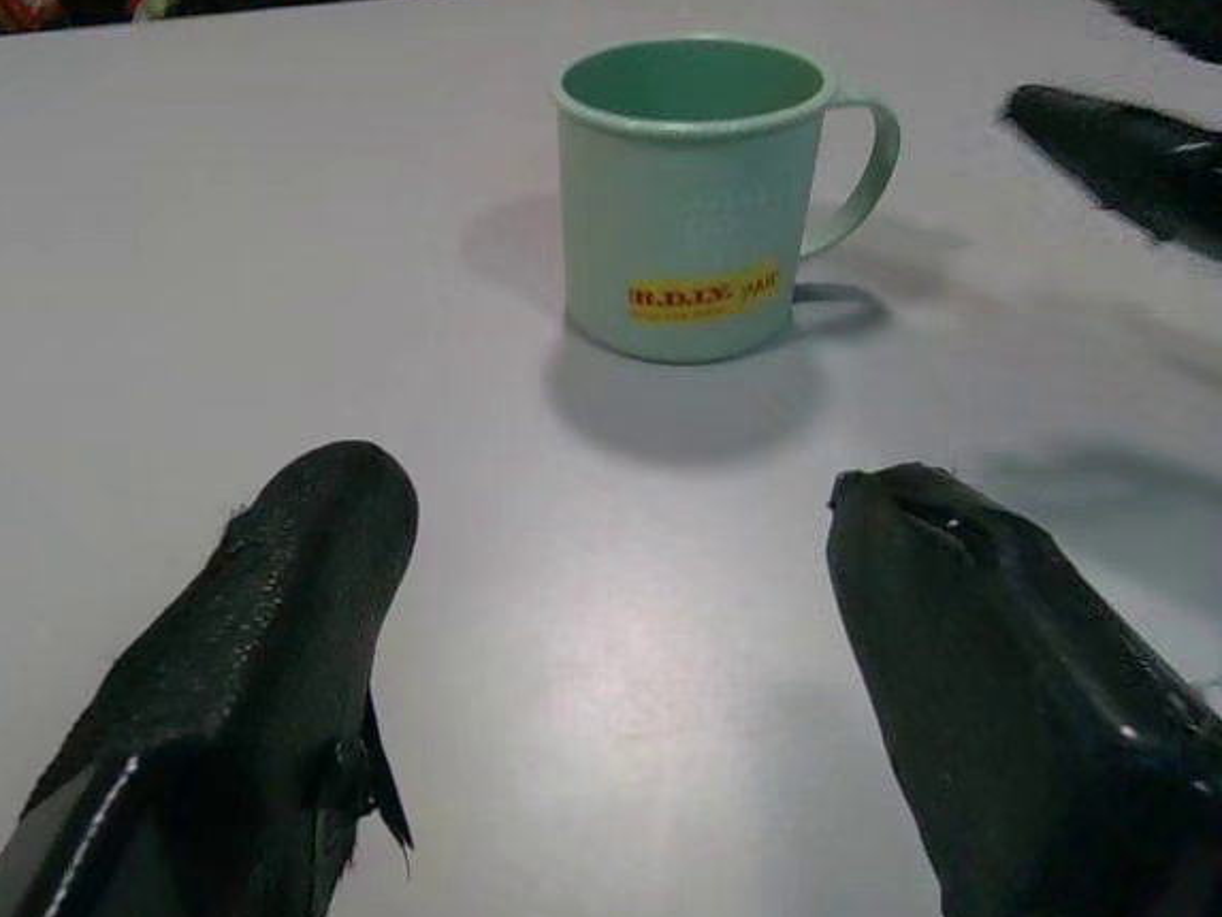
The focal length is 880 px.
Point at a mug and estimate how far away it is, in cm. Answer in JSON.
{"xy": [706, 190], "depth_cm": 24.3}
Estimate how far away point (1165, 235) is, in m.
0.19
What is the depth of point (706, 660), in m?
0.20
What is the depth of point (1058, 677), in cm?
6.3
